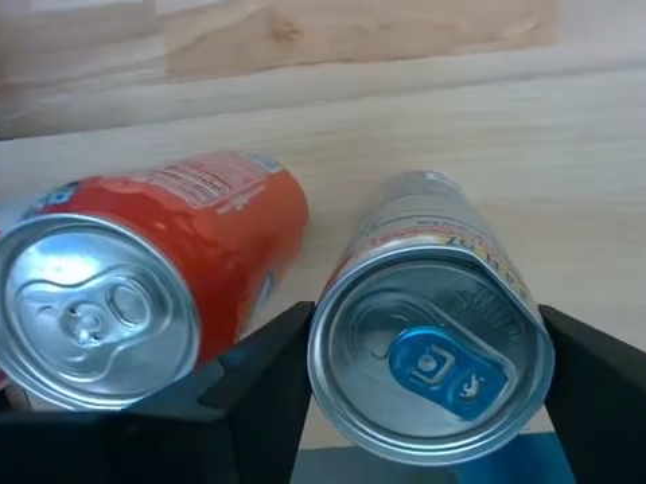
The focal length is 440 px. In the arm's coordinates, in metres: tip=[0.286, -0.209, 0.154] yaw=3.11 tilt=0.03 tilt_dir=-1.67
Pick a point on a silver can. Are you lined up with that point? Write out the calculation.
Silver can: pixel (431, 347)
Going straight down, the gripper lands at: (423, 322)
Error right in the image: about 0.000 m
Error up in the image: about 0.003 m
Image right, in the arm's axes = (cos(yaw), sin(yaw)) = (cos(3.11), sin(3.11)) = (-1.000, 0.032)
Image up, in the arm's axes = (-sin(yaw), cos(yaw)) = (-0.032, -1.000)
Move = error right * image right + error up * image up = 0.000 * (-1.000, 0.032) + 0.003 * (-0.032, -1.000) = (0.000, -0.003) m
Target = tip + move = (0.286, -0.209) + (0.000, -0.003) = (0.286, -0.212) m
Length of the move = sqrt(0.000^2 + (-0.003)^2) = 0.003 m
Lined up (within 0.02 m)? 0.003 < 0.02, so yes
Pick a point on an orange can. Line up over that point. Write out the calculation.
Orange can: pixel (124, 284)
Going straight down, the gripper lands at: (423, 322)
Error right in the image: about -0.070 m
Error up in the image: about 0.013 m
Image right, in the arm's axes = (cos(yaw), sin(yaw)) = (cos(3.11), sin(3.11)) = (-1.000, 0.032)
Image up, in the arm's axes = (-sin(yaw), cos(yaw)) = (-0.032, -1.000)
Move = error right * image right + error up * image up = -0.070 * (-1.000, 0.032) + 0.013 * (-0.032, -1.000) = (0.070, -0.015) m
Target = tip + move = (0.286, -0.209) + (0.070, -0.015) = (0.356, -0.224) m
Length of the move = sqrt(0.070^2 + (-0.015)^2) = 0.072 m
Lined up before the move (within 0.02 m)? 0.072 >= 0.02, so no
